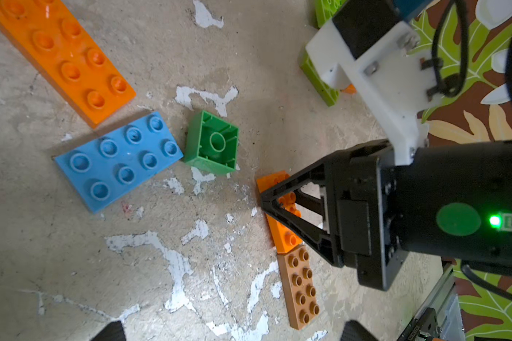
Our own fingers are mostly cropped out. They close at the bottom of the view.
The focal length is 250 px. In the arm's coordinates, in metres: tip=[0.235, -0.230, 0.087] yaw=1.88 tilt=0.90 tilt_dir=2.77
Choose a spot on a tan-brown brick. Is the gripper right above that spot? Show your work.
Tan-brown brick: at (302, 289)
Spot straight below the gripper: (160, 302)
Gap right in the picture ≈ 0.130 m
Gap up in the picture ≈ -0.005 m (measured in the arm's xy plane; from this camera angle, the point appears above the landing spot)
Picture right, in the arm's axes = (cos(yaw), sin(yaw)) = (cos(1.88), sin(1.88)) = (-0.304, 0.953)
Picture up, in the arm's axes = (-sin(yaw), cos(yaw)) = (-0.953, -0.304)
Move = gap right × picture right + gap up × picture up = 0.130 × (-0.304, 0.953) + (-0.005) × (-0.953, -0.304) = (-0.035, 0.125) m
Goal = tip + move = (0.235, -0.230) + (-0.035, 0.125) = (0.200, -0.105) m
Length of the move = √((-0.035)² + 0.125²) = 0.130 m
Lined up (within 0.02 m)? 0.130 ≥ 0.02, so no
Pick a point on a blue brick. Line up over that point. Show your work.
Blue brick: at (119, 159)
Spot straight below the gripper: (160, 302)
Gap right in the picture ≈ -0.033 m
Gap up in the picture ≈ 0.078 m
Picture right, in the arm's axes = (cos(yaw), sin(yaw)) = (cos(1.88), sin(1.88)) = (-0.304, 0.953)
Picture up, in the arm's axes = (-sin(yaw), cos(yaw)) = (-0.953, -0.304)
Move = gap right × picture right + gap up × picture up = -0.033 × (-0.304, 0.953) + 0.078 × (-0.953, -0.304) = (-0.064, -0.055) m
Goal = tip + move = (0.235, -0.230) + (-0.064, -0.055) = (0.171, -0.285) m
Length of the move = √((-0.064)² + (-0.055)²) = 0.084 m
Already lined up (within 0.02 m)? 0.084 ≥ 0.02, so no
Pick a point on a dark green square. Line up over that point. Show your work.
Dark green square: at (212, 143)
Spot straight below the gripper: (160, 302)
Gap right in the picture ≈ 0.026 m
Gap up in the picture ≈ 0.100 m
Picture right, in the arm's axes = (cos(yaw), sin(yaw)) = (cos(1.88), sin(1.88)) = (-0.304, 0.953)
Picture up, in the arm's axes = (-sin(yaw), cos(yaw)) = (-0.953, -0.304)
Move = gap right × picture right + gap up × picture up = 0.026 × (-0.304, 0.953) + 0.100 × (-0.953, -0.304) = (-0.103, -0.006) m
Goal = tip + move = (0.235, -0.230) + (-0.103, -0.006) = (0.132, -0.236) m
Length of the move = √((-0.103)² + (-0.006)²) = 0.103 m
Already lined up (within 0.02 m)? 0.103 ≥ 0.02, so no
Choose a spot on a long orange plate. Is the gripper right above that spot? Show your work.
Long orange plate: at (59, 50)
Spot straight below the gripper: (160, 302)
Gap right in the picture ≈ -0.066 m
Gap up in the picture ≈ 0.126 m
Picture right, in the arm's axes = (cos(yaw), sin(yaw)) = (cos(1.88), sin(1.88)) = (-0.304, 0.953)
Picture up, in the arm's axes = (-sin(yaw), cos(yaw)) = (-0.953, -0.304)
Move = gap right × picture right + gap up × picture up = -0.066 × (-0.304, 0.953) + 0.126 × (-0.953, -0.304) = (-0.100, -0.101) m
Goal = tip + move = (0.235, -0.230) + (-0.100, -0.101) = (0.135, -0.331) m
Length of the move = √((-0.100)² + (-0.101)²) = 0.142 m
Lined up (within 0.02 m)? 0.142 ≥ 0.02, so no
